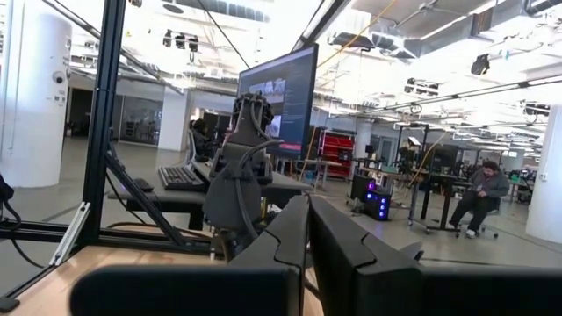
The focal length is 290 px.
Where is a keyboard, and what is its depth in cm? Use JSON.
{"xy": [180, 179], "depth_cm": 119.9}
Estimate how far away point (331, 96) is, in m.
5.550
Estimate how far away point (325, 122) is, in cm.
575.6
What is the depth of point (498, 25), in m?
3.542
